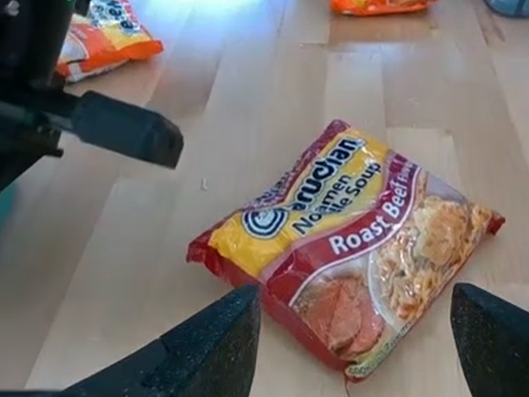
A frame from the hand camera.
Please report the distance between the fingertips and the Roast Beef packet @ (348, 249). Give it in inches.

4.5

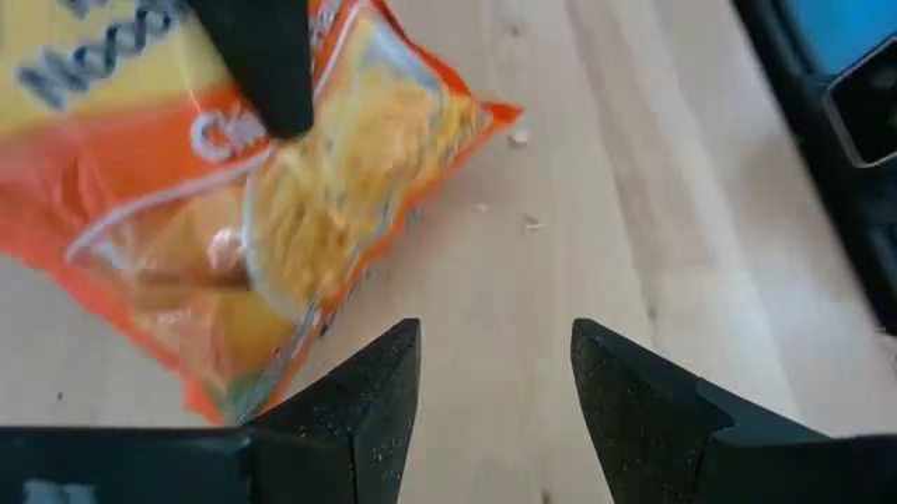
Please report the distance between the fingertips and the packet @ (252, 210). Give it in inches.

2.6

